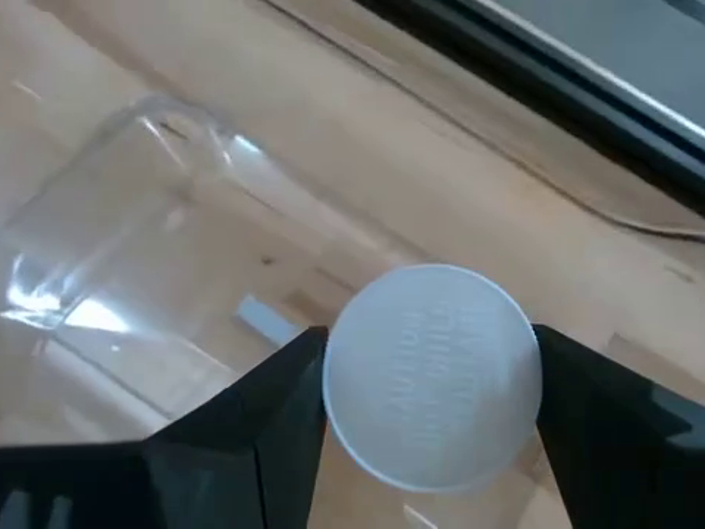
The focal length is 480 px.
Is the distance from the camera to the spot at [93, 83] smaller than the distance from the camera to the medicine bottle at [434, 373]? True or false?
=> false
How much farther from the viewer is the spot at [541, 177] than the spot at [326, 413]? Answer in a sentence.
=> The difference in camera distance, the spot at [541, 177] minus the spot at [326, 413], is 0.097 m.
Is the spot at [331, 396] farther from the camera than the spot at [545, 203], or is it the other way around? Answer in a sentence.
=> For the spot at [331, 396] versus the spot at [545, 203], the deeper object is the spot at [545, 203].
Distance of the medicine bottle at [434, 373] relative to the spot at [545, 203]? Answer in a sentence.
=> From the spot at [545, 203] to the medicine bottle at [434, 373] it is 0.128 m.
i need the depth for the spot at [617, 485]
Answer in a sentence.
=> Along the camera's viewing axis, the spot at [617, 485] is 0.067 m out.
